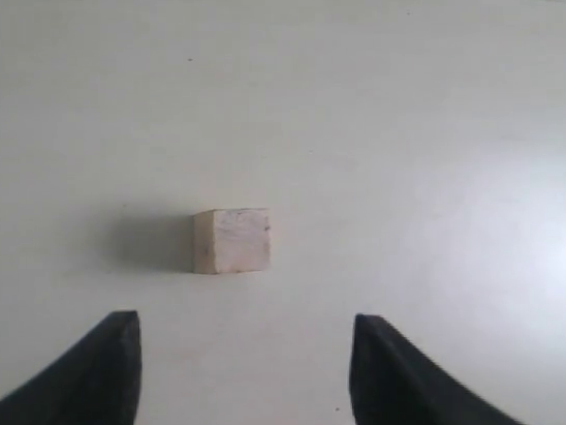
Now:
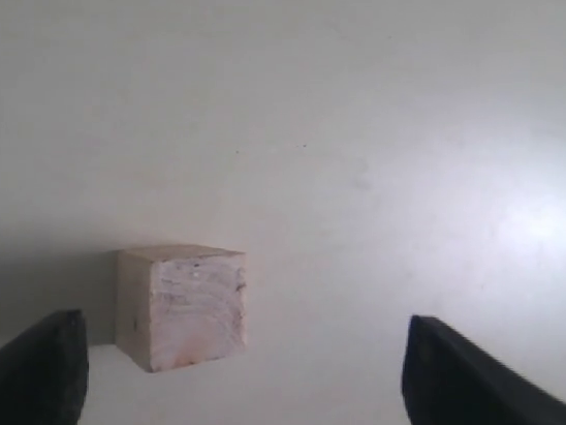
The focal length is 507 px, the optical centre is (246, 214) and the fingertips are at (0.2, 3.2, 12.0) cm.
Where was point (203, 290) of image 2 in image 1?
[245, 228]
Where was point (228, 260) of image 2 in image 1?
[259, 211]
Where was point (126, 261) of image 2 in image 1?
[198, 218]
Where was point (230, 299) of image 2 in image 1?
[261, 235]
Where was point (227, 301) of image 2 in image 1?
[259, 236]
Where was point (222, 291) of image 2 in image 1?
[256, 230]
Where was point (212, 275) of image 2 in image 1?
[249, 220]
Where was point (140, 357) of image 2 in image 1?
[209, 268]
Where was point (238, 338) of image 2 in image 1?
[267, 259]
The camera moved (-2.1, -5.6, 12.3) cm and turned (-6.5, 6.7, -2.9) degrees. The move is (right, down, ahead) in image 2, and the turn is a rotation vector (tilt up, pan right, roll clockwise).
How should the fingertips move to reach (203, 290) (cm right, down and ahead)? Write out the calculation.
In image 1: (245, 228)
Lens distortion: small
Without the rotation = (245, 228) rotated by (6.5, -6.7, 2.9) degrees = (186, 169)
Disparity in y = 169 − 290 = -121 px
Pixels from centre = 169 − 214 = -45 px
Depth = (focal length × move down − pixels from centre × move ahead) / disparity = (507 × (-5.6) − (-45) × 12.3) / (-121) = (-2839.2 − (-553.5)) / (-121) = -2285.7 / (-121) = 18.9 cm
Right of the camera = (x − centre x) × depth / focal length = (203 − 246) × 18.9 / 507 = -1.6 cm
Down from the camera = (y − centre y) × depth / focal length = (290 − 214) × 18.9 / 507 = 2.8 cm
Offset = (right, down, depth) − fingertips = (-1.6, 2.8, 18.9) − (0.2, 3.2, 12.0) = (-1.8, -0.4, 6.9) cm
Is that point where the fingertips would close? no
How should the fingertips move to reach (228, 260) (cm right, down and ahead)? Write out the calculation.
In image 1: (259, 211)
Lens distortion: small
Without the rotation = (259, 211) rotated by (6.5, -6.7, 2.9) degrees = (201, 152)
Disparity in y = 152 − 260 = -108 px
Pixels from centre = 152 − 214 = -62 px
Depth = (focal length × move down − pixels from centre × move ahead) / disparity = (507 × (-5.6) − (-62) × 12.3) / (-108) = (-2839.2 − (-762.6)) / (-108) = -2076.6 / (-108) = 19.2 cm
Right of the camera = (x − centre x) × depth / focal length = (228 − 246) × 19.2 / 507 = -0.7 cm
Down from the camera = (y − centre y) × depth / focal length = (260 − 214) × 19.2 / 507 = 1.7 cm
Offset = (right, down, depth) − fingertips = (-0.7, 1.7, 19.2) − (0.2, 3.2, 12.0) = (-0.9, -1.5, 7.2) cm
Is that point where the fingertips would close? no
